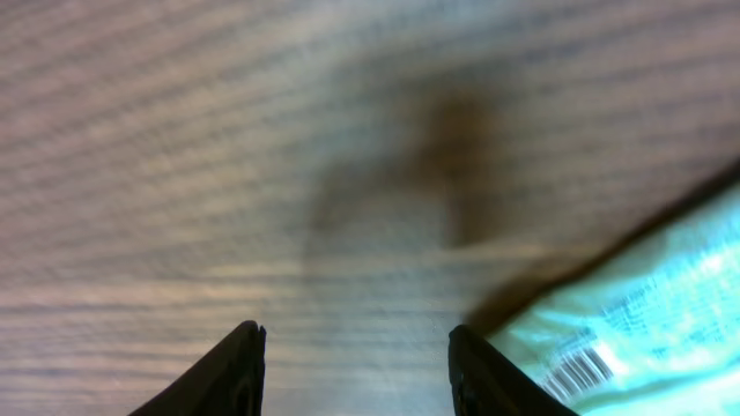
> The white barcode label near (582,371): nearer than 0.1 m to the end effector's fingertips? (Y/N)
Y
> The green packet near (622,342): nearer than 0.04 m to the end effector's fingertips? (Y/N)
N
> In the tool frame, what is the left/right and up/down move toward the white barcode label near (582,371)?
0.072 m right; 0.030 m down
